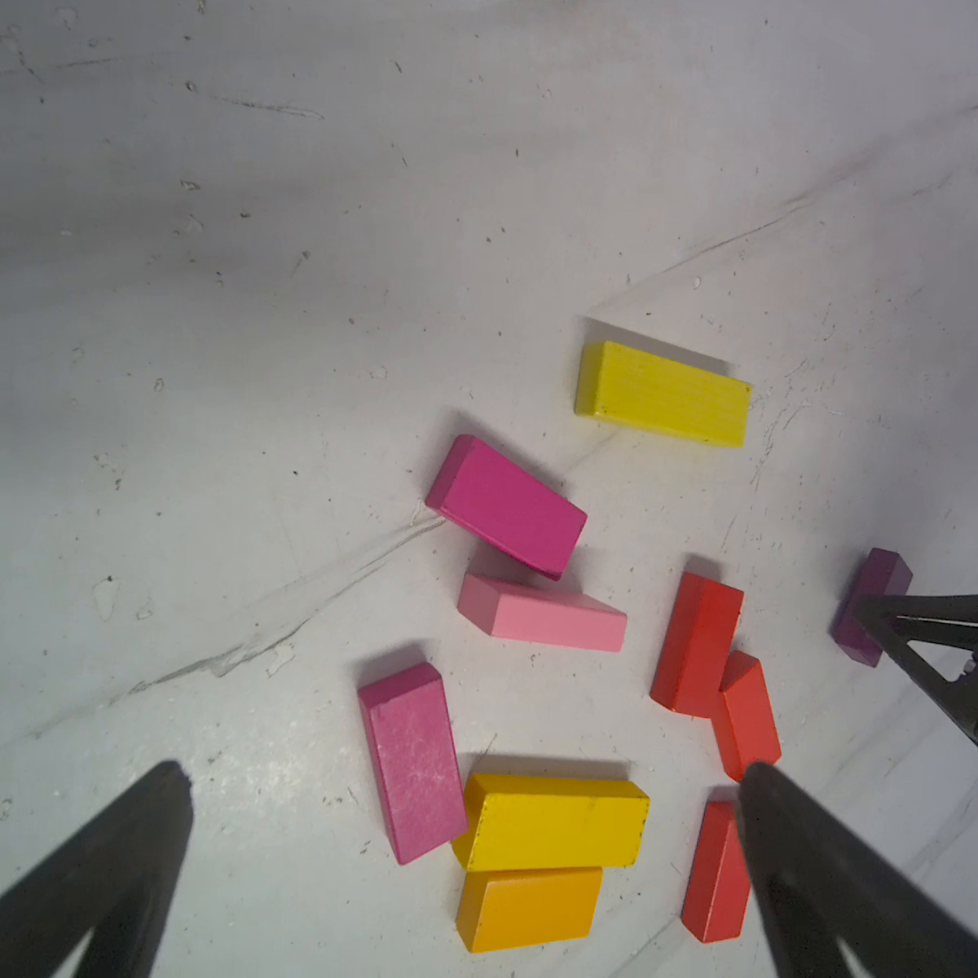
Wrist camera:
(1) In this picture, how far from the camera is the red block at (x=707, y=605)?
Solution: 0.259 m
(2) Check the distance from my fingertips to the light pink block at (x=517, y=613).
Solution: 0.100 m
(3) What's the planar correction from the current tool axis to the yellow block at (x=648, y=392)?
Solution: right 0.075 m and up 0.015 m
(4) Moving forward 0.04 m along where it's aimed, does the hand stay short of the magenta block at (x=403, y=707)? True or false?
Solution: true
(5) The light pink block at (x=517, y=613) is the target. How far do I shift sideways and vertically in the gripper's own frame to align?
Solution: right 0.017 m and down 0.038 m
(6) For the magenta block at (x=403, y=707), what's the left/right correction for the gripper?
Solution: left 0.023 m
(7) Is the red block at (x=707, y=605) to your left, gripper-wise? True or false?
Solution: false
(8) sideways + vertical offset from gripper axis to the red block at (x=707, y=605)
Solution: right 0.113 m and down 0.078 m
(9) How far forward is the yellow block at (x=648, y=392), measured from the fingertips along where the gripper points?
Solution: 0.160 m
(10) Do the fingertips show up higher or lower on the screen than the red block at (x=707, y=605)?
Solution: lower
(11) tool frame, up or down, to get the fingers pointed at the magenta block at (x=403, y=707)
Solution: down
